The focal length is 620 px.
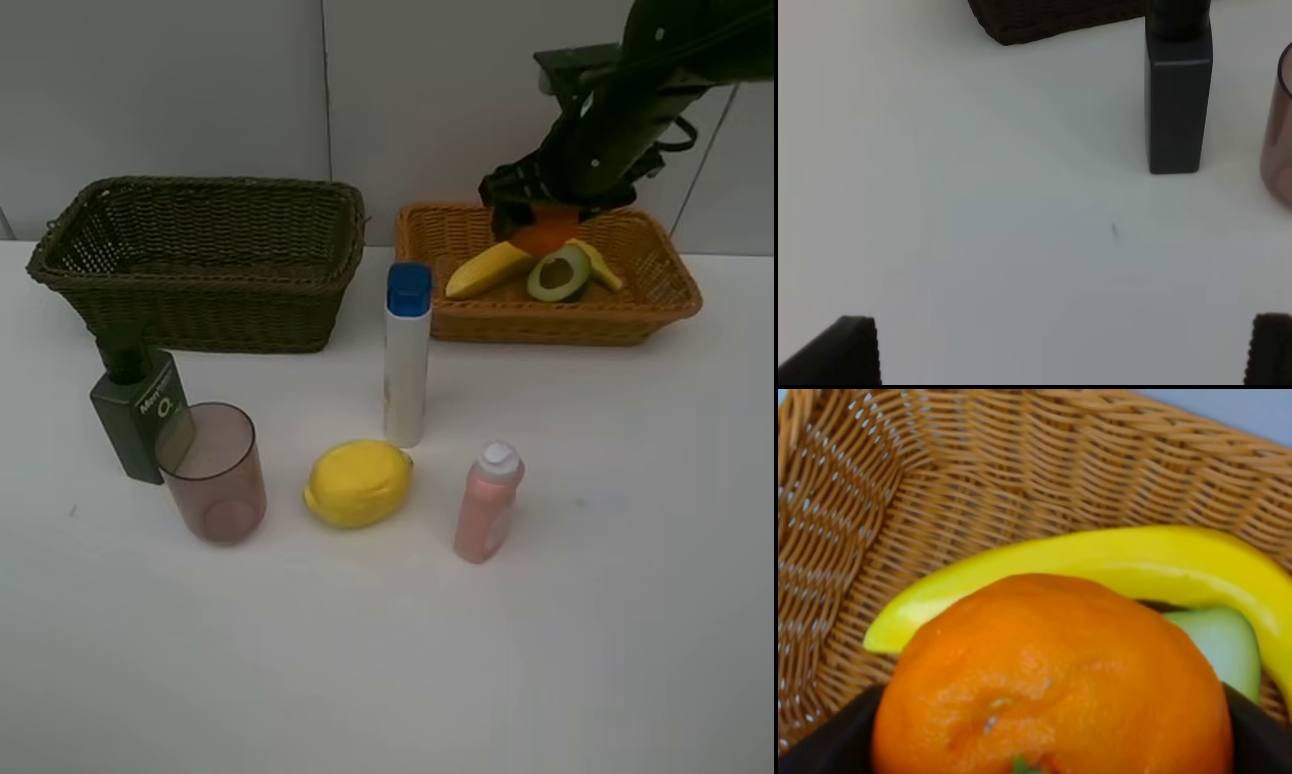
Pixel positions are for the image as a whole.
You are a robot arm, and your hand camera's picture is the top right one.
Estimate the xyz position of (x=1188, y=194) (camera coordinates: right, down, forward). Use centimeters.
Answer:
(10.2, 0.1, 41.4)

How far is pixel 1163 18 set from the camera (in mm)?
338

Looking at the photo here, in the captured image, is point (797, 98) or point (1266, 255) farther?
point (797, 98)

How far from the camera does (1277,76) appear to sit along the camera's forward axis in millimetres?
331

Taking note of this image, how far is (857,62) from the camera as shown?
0.52m

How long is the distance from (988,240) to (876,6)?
0.27 m

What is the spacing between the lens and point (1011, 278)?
39.4 centimetres

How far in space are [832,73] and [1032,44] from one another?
0.549ft

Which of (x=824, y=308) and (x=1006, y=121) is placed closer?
(x=824, y=308)

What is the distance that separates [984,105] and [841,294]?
17.5 centimetres

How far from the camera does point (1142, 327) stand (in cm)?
36.7

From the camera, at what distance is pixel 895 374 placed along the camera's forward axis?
0.37 m

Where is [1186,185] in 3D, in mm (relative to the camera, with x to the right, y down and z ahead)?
(102, -5, 418)

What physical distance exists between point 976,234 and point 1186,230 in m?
0.14

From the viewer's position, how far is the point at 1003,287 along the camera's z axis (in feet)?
1.29

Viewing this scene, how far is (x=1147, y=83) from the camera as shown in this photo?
372 millimetres

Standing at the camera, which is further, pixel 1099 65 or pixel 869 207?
pixel 1099 65
